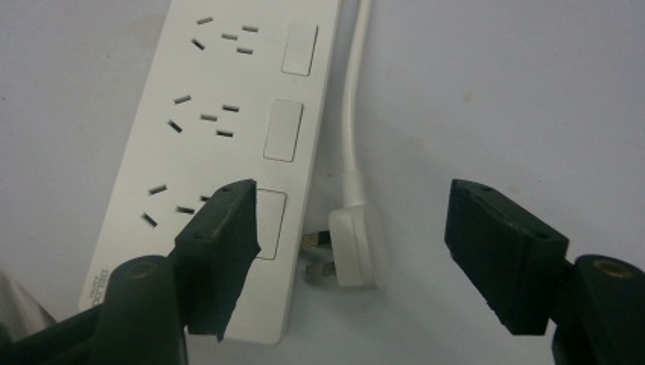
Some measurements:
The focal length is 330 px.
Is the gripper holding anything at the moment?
No, its jaws are open and empty
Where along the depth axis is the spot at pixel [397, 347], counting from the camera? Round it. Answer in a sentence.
The depth at the spot at pixel [397, 347] is 16 cm.
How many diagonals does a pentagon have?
A pentagon has five diagonals.
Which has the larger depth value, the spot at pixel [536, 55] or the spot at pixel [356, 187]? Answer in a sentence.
Between the spot at pixel [536, 55] and the spot at pixel [356, 187], the object deeper in the scene is the spot at pixel [536, 55].
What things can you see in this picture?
A power strip, a plug with a cord, and gripper jaws
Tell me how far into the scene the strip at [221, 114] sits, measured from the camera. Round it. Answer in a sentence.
The strip at [221, 114] has a depth from the camera of 16 cm.
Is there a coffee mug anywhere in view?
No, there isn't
